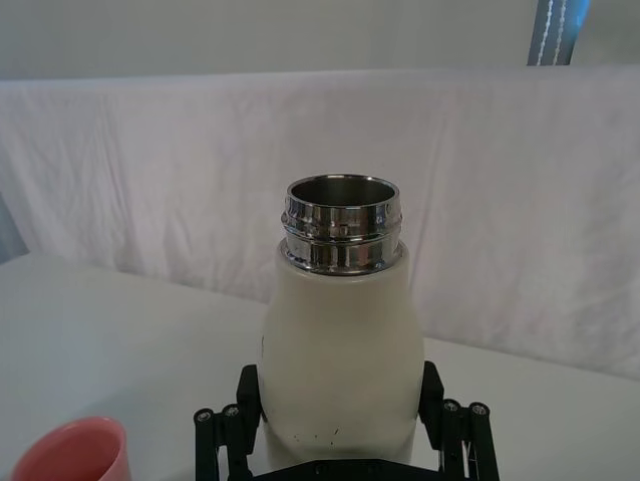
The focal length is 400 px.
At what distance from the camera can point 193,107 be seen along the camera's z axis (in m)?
0.581

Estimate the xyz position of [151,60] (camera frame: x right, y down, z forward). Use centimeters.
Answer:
(-36.9, -39.5, 87.1)

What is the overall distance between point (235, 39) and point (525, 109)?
0.589 meters

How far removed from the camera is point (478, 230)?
480 millimetres

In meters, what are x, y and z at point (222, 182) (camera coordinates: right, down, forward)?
(-0.150, -0.089, 0.607)

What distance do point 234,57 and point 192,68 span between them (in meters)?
0.108

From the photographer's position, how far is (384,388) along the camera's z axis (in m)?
0.141

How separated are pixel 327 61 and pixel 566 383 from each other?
629mm

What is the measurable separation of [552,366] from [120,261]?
737 millimetres

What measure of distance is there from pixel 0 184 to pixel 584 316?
107.3 centimetres

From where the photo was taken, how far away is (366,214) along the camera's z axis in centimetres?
12.6

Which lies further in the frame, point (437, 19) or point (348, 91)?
point (437, 19)

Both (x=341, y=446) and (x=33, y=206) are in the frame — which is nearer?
(x=341, y=446)

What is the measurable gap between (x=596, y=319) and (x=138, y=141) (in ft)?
2.302

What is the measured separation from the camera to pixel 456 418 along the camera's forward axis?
0.148 meters

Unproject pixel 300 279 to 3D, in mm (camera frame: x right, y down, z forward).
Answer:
(-7, 13, 134)

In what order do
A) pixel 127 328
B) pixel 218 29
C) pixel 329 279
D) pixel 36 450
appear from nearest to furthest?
pixel 329 279
pixel 36 450
pixel 127 328
pixel 218 29

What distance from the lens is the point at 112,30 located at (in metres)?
0.887

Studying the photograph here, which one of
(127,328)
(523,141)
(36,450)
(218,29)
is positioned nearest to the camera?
(36,450)

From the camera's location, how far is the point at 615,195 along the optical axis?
0.416m

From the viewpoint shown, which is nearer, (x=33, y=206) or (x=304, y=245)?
(x=304, y=245)

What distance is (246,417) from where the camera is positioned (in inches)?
6.00

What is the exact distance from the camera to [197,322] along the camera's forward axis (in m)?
0.540
